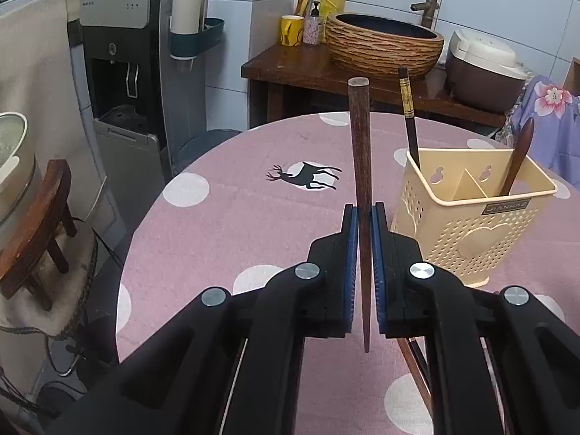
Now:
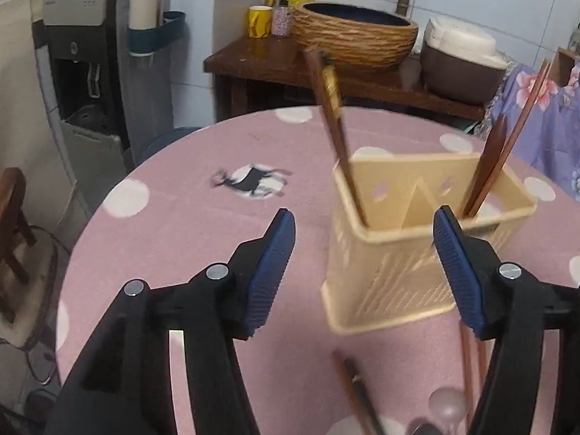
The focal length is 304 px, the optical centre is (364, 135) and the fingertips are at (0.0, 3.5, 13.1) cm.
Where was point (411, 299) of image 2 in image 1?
[459, 267]
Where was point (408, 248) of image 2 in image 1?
[465, 216]
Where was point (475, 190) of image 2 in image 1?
[509, 177]
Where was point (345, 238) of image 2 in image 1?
[413, 210]
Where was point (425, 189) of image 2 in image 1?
[471, 174]
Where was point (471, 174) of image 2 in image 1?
[505, 164]
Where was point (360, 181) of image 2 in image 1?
[423, 165]
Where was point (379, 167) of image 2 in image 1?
[436, 155]
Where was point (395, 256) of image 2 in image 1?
[456, 221]
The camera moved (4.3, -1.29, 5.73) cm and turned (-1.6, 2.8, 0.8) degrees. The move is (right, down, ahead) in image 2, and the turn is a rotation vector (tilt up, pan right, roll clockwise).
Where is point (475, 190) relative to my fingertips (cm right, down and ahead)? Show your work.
Match in image 1: (509, 177)
Lens distortion: large, but it mostly cancels out here
Corrected for the turn = (509, 177) rotated by (1.6, -2.8, -0.8) degrees = (491, 166)
Disparity in y = 166 - 190 = -24 px
Pixels from centre = 166 - 135 = 31 px
Depth = (focal length * move down - pixels from centre * move ahead) / disparity = (304 * (-1.29) - 31 * 5.73) / (-24) = (-392.16 - 177.63) / (-24) = -569.79 / (-24) = 23.7 cm
Right of the camera ~ 9.2 cm
Down from the camera ~ 4.6 cm
Offset = (right, down, depth) - fingertips = (9.2, 4.6, 23.7) - (0.0, 3.5, 13.1) = (9.2, 1.1, 10.6) cm
Between the fingers? no
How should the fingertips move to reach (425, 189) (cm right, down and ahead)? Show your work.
Match in image 1: (471, 174)
Lens distortion: too large to triangulate
Depth by eye ~ 23.4 cm
Right of the camera ~ 4.8 cm
Down from the camera ~ 4.3 cm
Offset = (right, down, depth) - fingertips = (4.8, 4.3, 23.4) - (0.0, 3.5, 13.1) = (4.8, 0.8, 10.3) cm
Between the fingers? no
